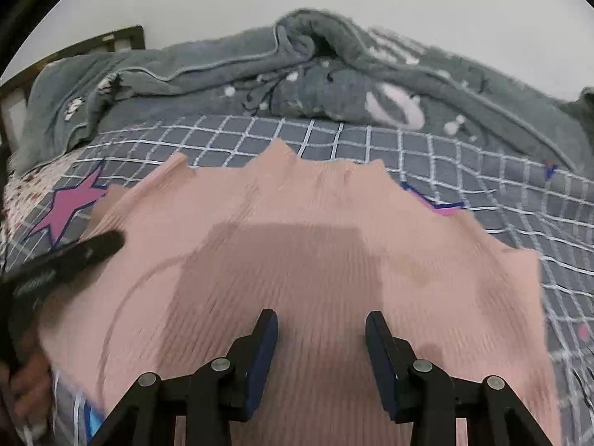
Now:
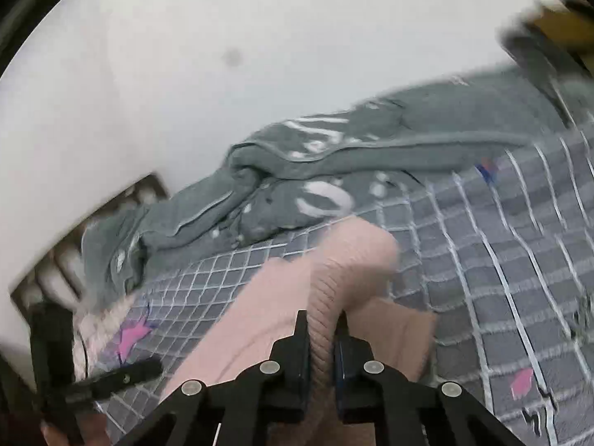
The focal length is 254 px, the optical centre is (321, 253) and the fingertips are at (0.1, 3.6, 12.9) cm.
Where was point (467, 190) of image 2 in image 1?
[530, 170]
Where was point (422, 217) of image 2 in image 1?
[486, 171]
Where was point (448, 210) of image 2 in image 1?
[508, 177]
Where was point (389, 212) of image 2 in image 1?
[463, 151]
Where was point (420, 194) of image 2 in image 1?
[491, 152]
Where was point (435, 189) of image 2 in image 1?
[506, 154]
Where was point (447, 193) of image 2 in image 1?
[514, 164]
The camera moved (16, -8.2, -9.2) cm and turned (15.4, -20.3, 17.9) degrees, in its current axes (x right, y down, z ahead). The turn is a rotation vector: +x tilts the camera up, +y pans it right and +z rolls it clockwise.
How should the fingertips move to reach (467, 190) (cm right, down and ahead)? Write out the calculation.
Match in image 1: (530, 170)
Lens distortion: too large to triangulate
Depth ≈ 28.2 cm
Right of the camera ≈ 18.8 cm
Down from the camera ≈ -8.1 cm
From the fingertips = (right, down, depth) - fingertips = (18.8, -8.1, 28.2) - (0.1, 3.6, 12.9) = (18.7, -11.7, 15.3) cm
If I closed now, would that point be between the fingertips? no
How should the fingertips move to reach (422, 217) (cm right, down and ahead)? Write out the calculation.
Match in image 1: (486, 171)
Lens distortion: too large to triangulate
Depth ≈ 32.5 cm
Right of the camera ≈ 13.7 cm
Down from the camera ≈ -5.0 cm
From the fingertips = (right, down, depth) - fingertips = (13.7, -5.0, 32.5) - (0.1, 3.6, 12.9) = (13.6, -8.6, 19.6) cm
If I closed now, would that point be between the fingertips? no
